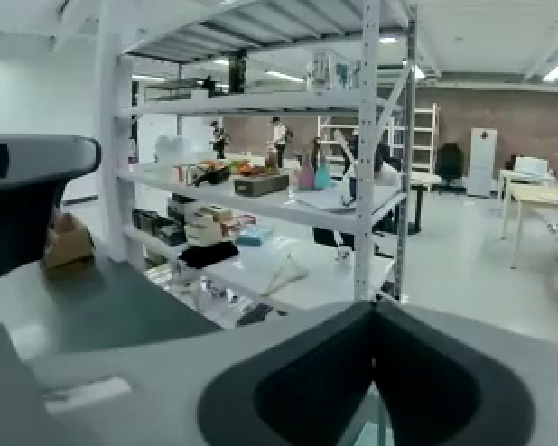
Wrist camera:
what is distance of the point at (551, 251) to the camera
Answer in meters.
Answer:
Looks like 2.242 meters.
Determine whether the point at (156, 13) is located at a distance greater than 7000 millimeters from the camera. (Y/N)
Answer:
N
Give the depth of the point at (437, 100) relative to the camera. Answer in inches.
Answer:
Looks like 175.7 inches.
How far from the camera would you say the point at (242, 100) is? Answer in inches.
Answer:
40.6 inches or so.
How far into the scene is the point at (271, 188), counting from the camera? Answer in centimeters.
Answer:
Roughly 125.2 centimeters from the viewpoint.
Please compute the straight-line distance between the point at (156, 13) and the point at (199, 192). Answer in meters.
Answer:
I'd say 3.546 meters.
